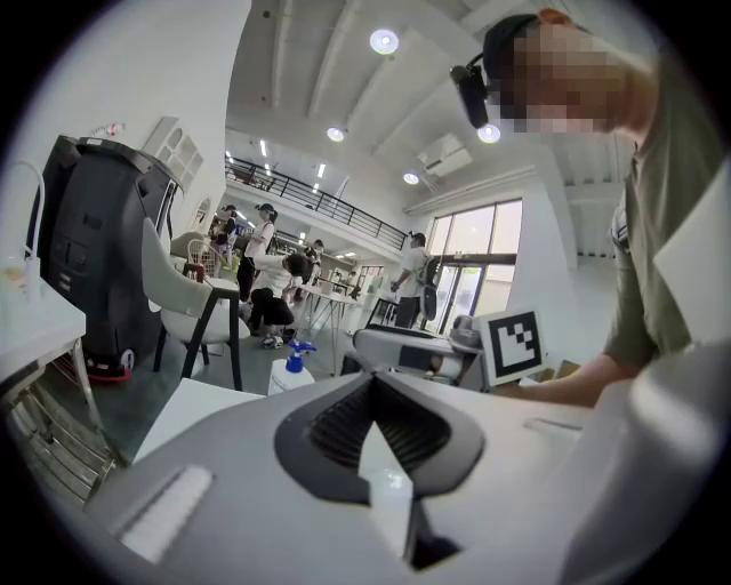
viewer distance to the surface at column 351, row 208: 223 in.
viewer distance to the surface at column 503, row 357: 5 in.
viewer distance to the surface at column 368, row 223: 235 in.
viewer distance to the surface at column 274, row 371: 10 in.
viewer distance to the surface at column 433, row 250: 228 in.
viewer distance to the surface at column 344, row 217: 223 in.
